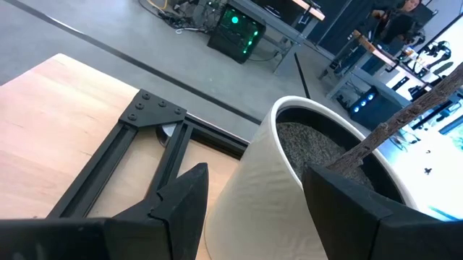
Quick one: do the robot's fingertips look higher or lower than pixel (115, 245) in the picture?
higher
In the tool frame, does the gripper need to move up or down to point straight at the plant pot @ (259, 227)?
down
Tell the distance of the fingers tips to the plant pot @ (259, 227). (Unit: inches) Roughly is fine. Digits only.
2
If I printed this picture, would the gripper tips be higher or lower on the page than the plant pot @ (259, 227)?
higher
